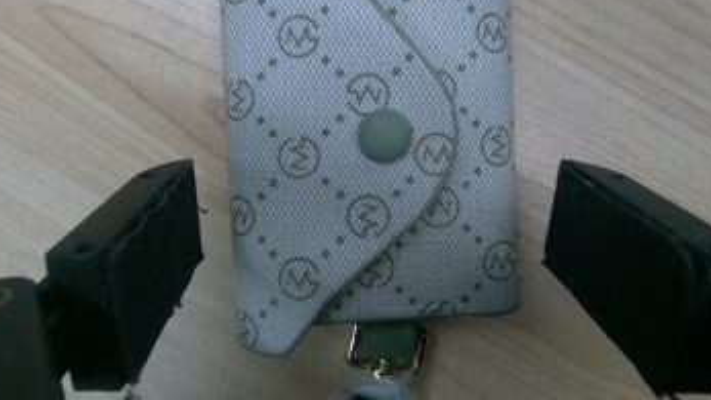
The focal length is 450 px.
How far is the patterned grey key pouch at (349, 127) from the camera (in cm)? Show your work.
Real span: about 6.0 cm
Opposite edges: (228, 132), (510, 122)
Span in the image = sqrt((510 - 228)^2 + (132 - 122)^2) = 282 px
Distance = focal length * real span / span in the image = 450 * 6.0 / 282 = 9.6 cm
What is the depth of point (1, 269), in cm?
11.4
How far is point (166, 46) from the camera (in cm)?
11.3
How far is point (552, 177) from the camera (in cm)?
11.5
